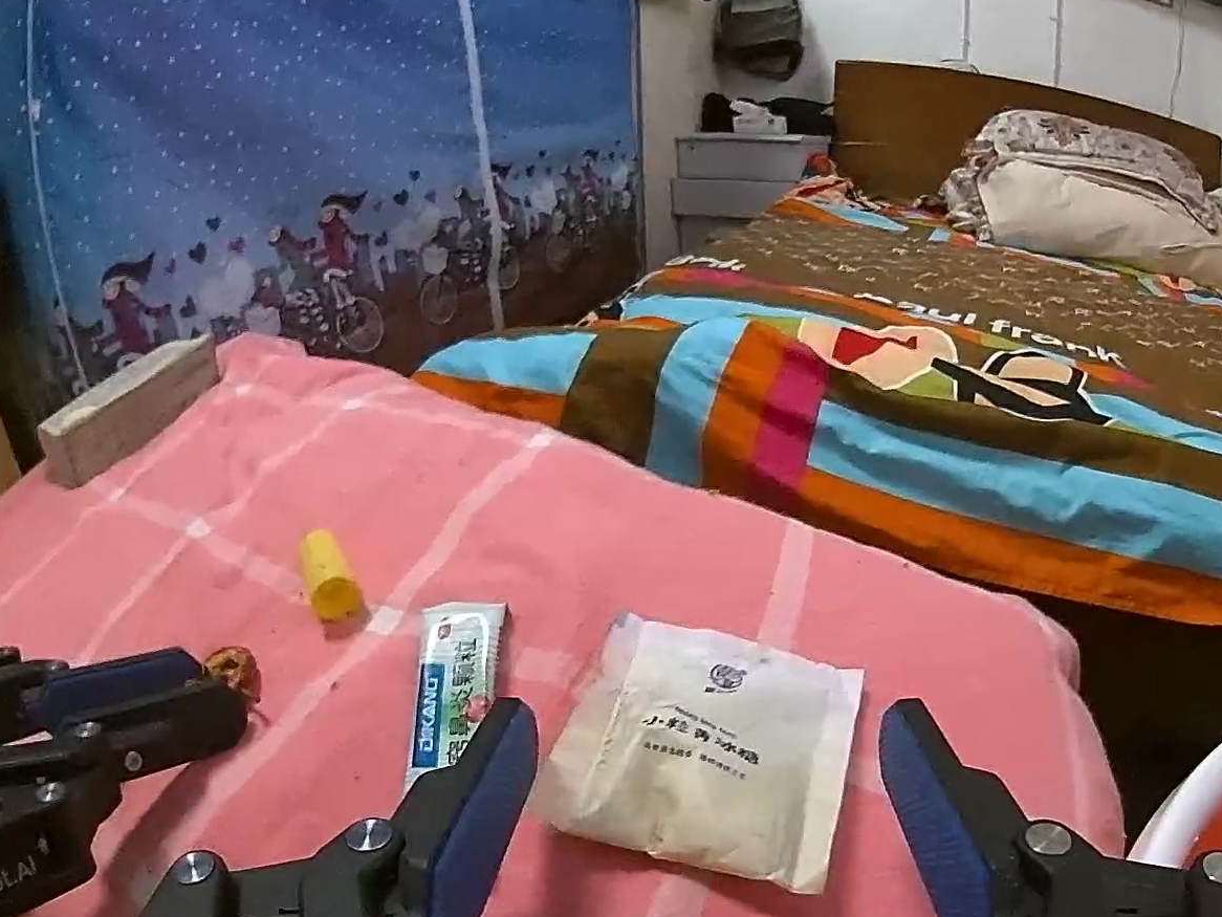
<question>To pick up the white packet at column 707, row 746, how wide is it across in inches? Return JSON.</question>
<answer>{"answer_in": 2.4}</answer>
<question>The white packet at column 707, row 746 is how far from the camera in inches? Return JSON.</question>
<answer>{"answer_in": 5.0}</answer>
